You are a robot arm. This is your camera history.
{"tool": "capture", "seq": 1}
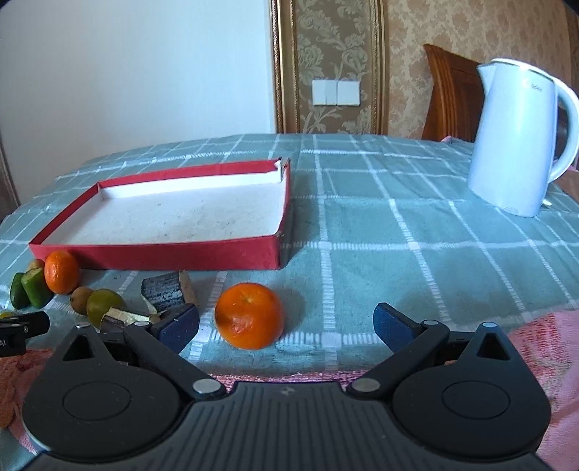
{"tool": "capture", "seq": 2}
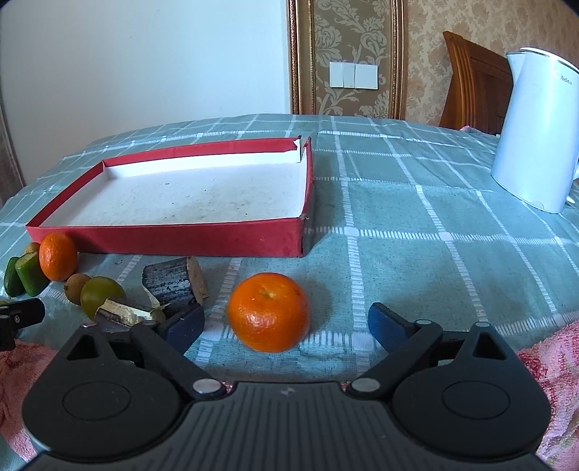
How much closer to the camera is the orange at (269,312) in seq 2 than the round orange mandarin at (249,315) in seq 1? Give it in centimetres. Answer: 2.4
